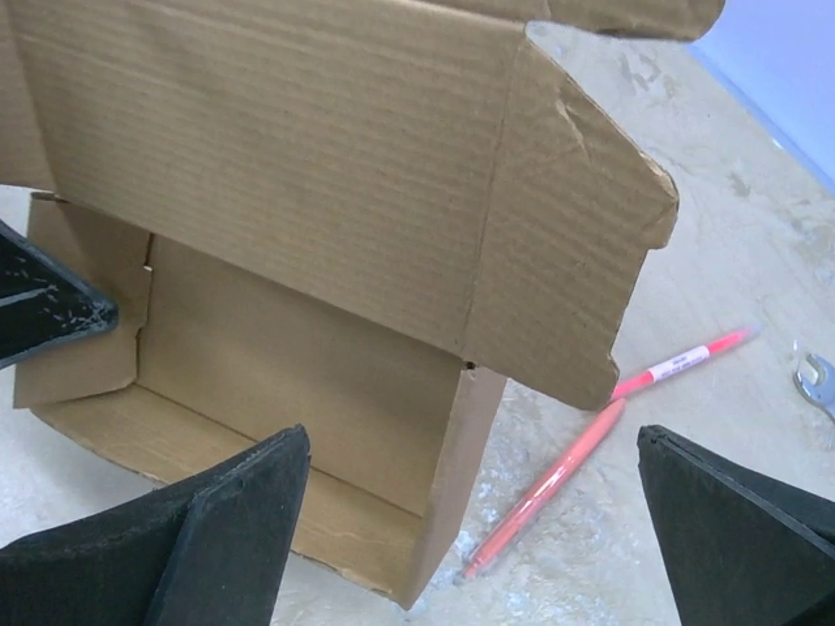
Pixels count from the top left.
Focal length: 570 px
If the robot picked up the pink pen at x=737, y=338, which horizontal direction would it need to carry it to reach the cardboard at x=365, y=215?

Left.

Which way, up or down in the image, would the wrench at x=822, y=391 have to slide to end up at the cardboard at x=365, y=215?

Up.

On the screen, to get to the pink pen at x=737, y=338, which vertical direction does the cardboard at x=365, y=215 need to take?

Down.

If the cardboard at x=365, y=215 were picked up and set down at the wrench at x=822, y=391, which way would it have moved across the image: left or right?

Right.

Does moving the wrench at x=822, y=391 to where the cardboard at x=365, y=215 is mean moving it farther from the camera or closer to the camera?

Closer.

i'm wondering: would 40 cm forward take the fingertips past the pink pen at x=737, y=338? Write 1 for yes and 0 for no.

1

